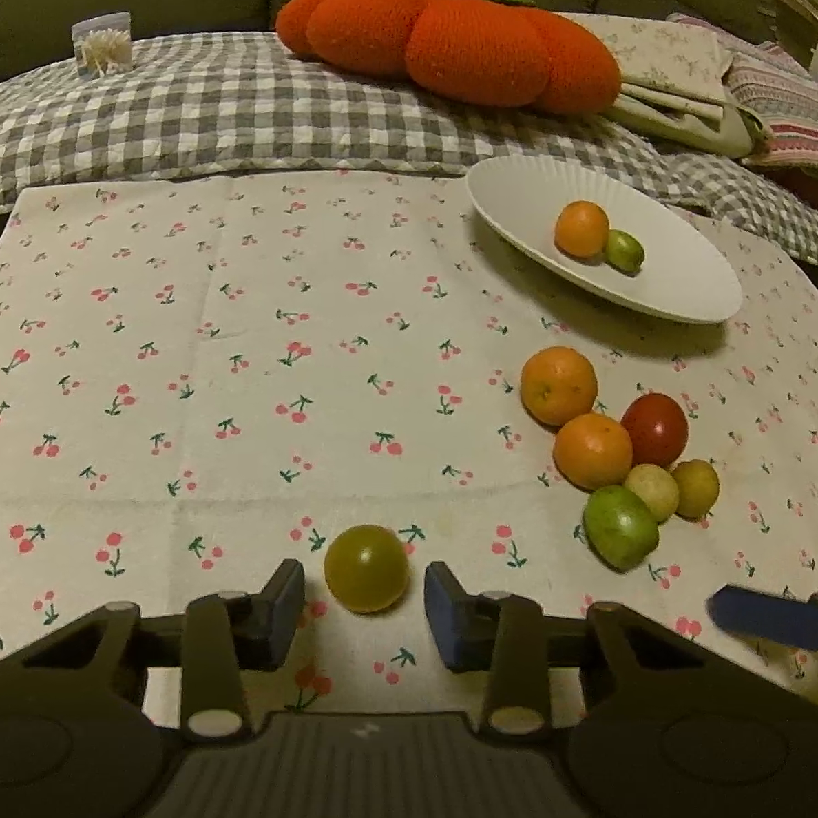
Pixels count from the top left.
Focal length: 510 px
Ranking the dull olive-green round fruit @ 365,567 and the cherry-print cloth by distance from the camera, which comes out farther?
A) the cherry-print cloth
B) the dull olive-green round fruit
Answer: A
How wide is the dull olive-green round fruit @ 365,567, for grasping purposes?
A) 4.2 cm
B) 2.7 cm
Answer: B
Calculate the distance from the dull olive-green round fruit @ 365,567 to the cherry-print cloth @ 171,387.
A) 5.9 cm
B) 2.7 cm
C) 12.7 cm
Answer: C
